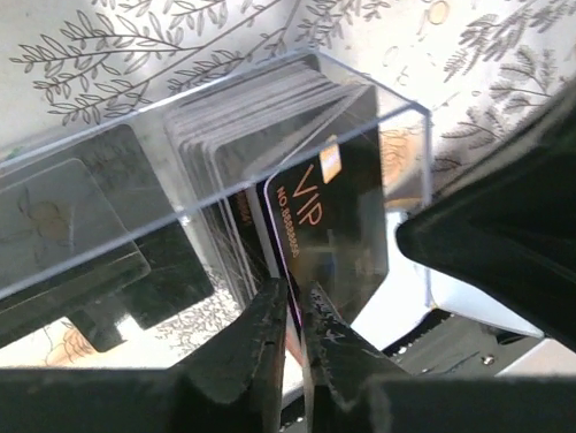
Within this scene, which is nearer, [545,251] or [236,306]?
[545,251]

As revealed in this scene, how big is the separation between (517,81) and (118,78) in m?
0.184

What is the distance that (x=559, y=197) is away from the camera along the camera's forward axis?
109 millimetres

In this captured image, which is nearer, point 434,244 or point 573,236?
point 573,236

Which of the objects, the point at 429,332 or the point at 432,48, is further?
the point at 429,332

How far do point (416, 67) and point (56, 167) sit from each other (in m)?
0.143

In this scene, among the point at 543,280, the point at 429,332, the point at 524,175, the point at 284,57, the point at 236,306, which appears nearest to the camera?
the point at 524,175

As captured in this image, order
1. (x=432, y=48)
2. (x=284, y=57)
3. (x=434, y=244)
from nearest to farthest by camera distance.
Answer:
(x=434, y=244)
(x=284, y=57)
(x=432, y=48)

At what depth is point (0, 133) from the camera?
14.9cm

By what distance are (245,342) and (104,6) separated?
10.8cm

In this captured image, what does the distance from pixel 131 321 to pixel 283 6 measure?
0.454 feet

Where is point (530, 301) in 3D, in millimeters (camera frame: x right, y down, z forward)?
(68, 24, 135)

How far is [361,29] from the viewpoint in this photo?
18.4 cm

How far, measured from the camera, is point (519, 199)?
0.117 meters

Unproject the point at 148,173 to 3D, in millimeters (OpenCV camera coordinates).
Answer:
(-48, -15, 173)

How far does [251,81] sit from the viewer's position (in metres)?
0.170

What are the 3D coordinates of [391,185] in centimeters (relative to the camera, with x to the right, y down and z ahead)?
(5.0, -1.5, 23.6)

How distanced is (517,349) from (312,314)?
1.122 feet

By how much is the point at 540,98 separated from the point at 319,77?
147 mm

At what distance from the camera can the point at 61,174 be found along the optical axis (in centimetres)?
16.4

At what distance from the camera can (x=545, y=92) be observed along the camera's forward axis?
25.0 centimetres

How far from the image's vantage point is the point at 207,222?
7.43 inches

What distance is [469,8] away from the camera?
0.201 m
